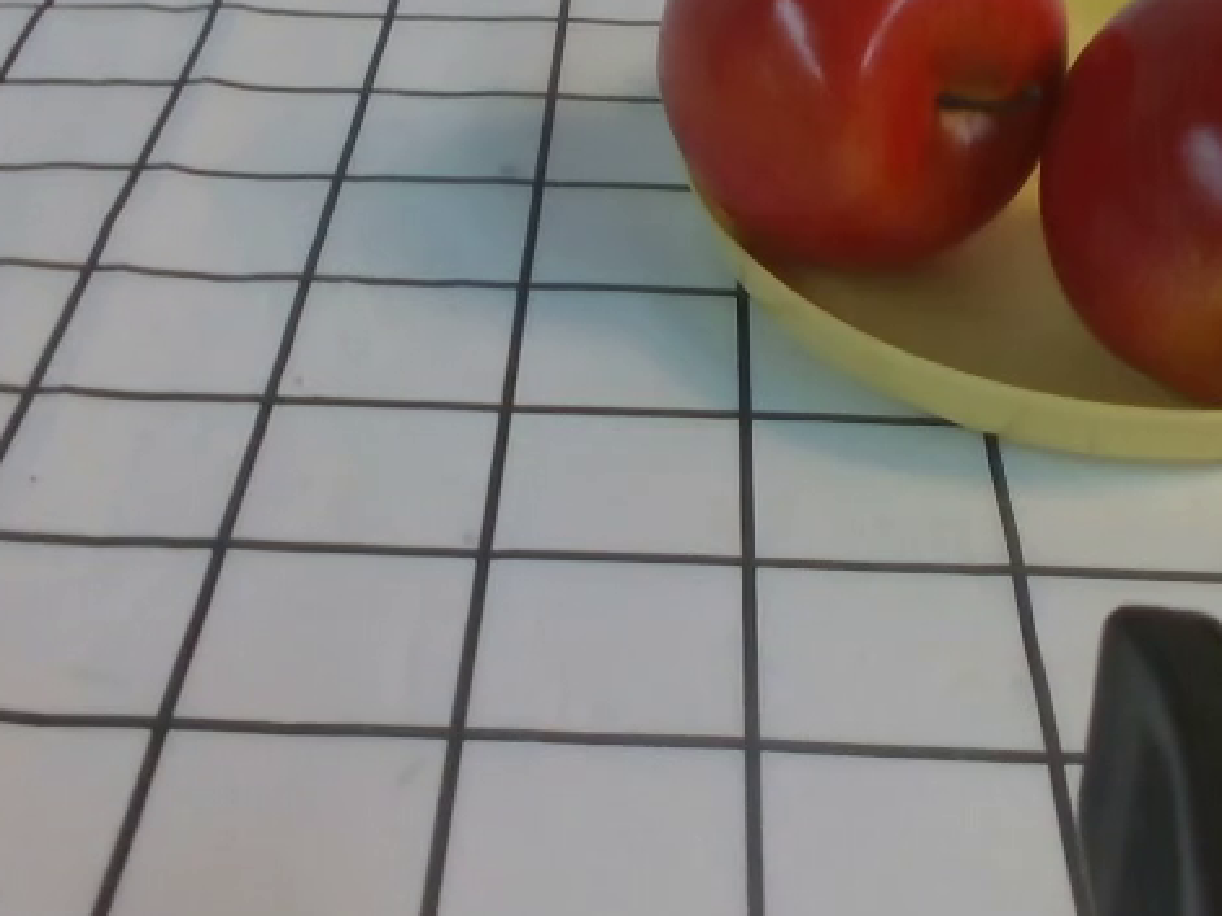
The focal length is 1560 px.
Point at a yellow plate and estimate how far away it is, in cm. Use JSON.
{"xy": [971, 338], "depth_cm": 33.3}
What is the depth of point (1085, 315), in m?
0.307
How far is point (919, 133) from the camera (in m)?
0.301
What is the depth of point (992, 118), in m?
0.306
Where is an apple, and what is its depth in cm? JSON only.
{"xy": [862, 45], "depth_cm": 29.3}
